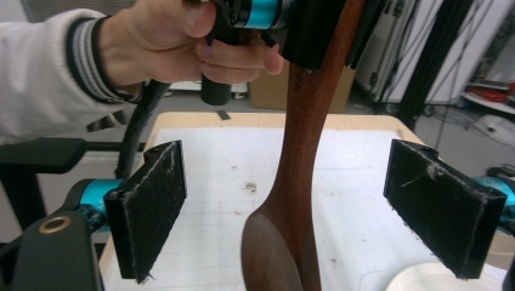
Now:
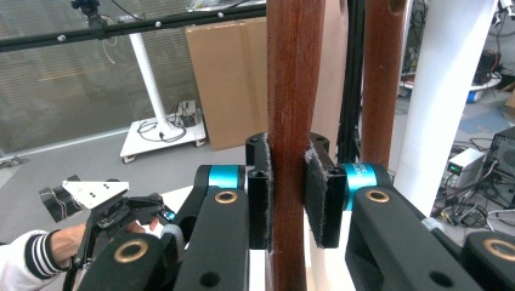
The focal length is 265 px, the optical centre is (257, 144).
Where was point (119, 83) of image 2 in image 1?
hidden
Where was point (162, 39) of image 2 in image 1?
out of view
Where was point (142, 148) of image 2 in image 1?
[181, 86]
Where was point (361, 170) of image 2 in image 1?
moved
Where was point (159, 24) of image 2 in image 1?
out of view
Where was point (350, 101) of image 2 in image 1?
[420, 87]
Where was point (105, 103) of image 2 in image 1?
hidden
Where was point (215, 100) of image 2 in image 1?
hidden
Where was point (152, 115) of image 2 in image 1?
hidden
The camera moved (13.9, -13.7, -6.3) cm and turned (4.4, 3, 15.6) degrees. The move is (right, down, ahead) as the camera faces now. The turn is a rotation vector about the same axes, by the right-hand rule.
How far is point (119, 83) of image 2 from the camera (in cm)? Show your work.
In image 1: hidden, so can't triangulate
Depth by eye ≈ 237.3 cm
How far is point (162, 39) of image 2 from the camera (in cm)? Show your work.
In image 1: out of view, so can't triangulate
Depth by eye ≈ 228.6 cm
